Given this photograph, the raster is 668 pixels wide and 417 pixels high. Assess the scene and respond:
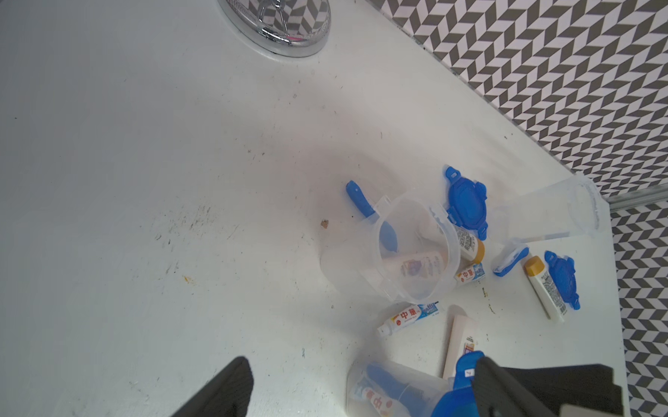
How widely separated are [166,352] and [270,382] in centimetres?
9.9

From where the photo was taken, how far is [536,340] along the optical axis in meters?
0.41

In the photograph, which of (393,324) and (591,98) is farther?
(591,98)

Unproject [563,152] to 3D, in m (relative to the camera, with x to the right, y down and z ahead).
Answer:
(0.571, -0.131, 0.595)

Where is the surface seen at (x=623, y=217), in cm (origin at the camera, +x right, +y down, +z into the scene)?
(86.0, 2.1, 68.5)

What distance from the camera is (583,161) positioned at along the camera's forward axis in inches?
23.60

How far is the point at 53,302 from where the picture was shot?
212mm

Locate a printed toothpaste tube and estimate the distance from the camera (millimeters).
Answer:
[373,401], 230 millimeters

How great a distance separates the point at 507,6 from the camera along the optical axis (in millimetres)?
410

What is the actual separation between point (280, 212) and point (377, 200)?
140mm

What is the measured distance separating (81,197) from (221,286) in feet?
0.45

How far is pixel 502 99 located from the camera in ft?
1.74

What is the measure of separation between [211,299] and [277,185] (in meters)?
0.14

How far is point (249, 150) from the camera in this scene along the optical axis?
0.31m

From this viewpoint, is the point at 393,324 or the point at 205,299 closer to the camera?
the point at 205,299

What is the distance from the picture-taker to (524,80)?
490mm

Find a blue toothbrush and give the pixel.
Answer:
(391, 382)

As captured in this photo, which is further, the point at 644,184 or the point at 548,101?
the point at 644,184

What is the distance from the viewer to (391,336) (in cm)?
31.3
